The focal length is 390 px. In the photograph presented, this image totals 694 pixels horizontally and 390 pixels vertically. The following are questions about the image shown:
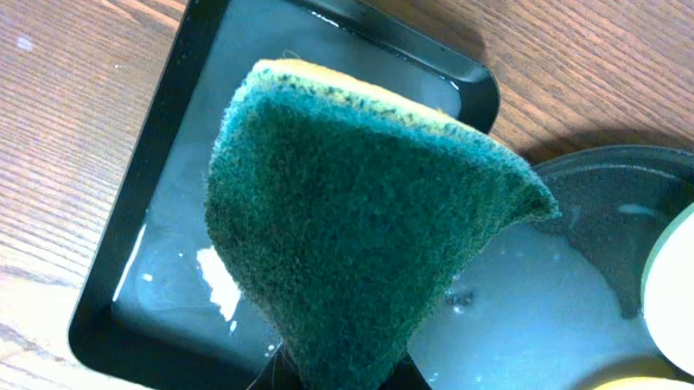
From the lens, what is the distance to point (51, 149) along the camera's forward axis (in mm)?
248

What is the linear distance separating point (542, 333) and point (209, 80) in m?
0.317

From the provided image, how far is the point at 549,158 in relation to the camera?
0.288 meters

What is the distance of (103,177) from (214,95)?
0.307 ft

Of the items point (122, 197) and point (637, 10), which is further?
point (637, 10)

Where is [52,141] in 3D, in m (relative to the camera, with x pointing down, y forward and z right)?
(-0.035, 0.247, -0.194)

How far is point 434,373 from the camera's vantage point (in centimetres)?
30.6

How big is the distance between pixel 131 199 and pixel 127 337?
0.353ft

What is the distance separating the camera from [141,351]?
26.9cm

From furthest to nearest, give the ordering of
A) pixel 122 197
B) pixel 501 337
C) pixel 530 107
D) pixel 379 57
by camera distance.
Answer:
pixel 501 337
pixel 530 107
pixel 379 57
pixel 122 197

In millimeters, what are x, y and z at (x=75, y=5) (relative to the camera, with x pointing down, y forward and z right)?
(-118, 234, -169)

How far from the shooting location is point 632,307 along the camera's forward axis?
31.5 centimetres

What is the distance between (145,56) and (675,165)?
0.381 metres

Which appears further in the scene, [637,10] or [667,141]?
[667,141]

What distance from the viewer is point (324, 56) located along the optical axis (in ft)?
0.834

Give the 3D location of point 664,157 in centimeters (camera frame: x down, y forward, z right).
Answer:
(-2.8, 28.3, 23.3)

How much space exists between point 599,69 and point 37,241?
41.5cm

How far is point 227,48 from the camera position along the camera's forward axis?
0.246m

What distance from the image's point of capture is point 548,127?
0.932ft

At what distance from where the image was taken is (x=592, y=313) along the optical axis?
1.026 feet

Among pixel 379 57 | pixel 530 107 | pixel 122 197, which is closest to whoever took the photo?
pixel 122 197

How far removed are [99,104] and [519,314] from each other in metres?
0.340
